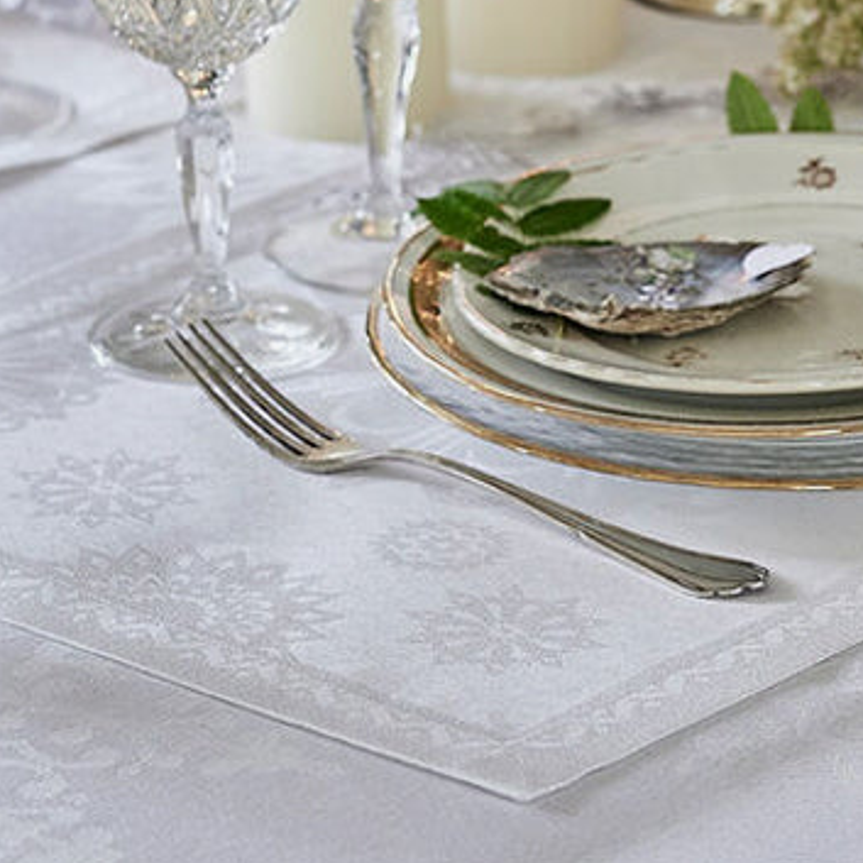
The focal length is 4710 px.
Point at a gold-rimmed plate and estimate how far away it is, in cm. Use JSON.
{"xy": [829, 429], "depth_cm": 134.7}
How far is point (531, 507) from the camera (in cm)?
135.3
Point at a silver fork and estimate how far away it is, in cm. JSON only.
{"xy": [348, 453], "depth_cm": 138.9}
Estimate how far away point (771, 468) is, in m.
1.35
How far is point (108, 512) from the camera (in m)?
1.37
